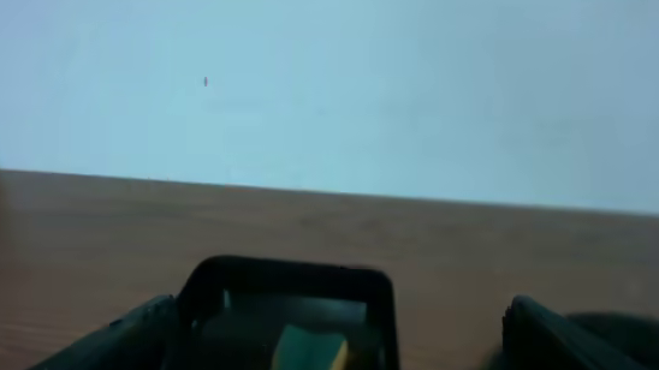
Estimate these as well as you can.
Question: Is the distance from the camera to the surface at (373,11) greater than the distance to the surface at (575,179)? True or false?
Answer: false

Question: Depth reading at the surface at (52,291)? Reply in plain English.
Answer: Approximately 392 mm.

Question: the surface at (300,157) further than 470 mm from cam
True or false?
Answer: true

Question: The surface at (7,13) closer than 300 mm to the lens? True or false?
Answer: false

